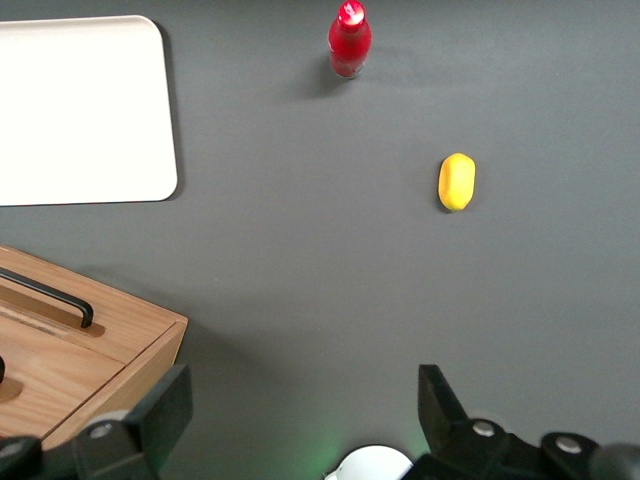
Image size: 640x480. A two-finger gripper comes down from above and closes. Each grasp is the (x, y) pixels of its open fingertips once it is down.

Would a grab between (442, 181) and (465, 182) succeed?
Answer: No

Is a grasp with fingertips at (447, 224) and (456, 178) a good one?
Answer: No

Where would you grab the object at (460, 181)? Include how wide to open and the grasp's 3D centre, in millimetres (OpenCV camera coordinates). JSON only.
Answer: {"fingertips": [[432, 180], [475, 182]], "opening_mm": 65, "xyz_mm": [194, -89, 578]}

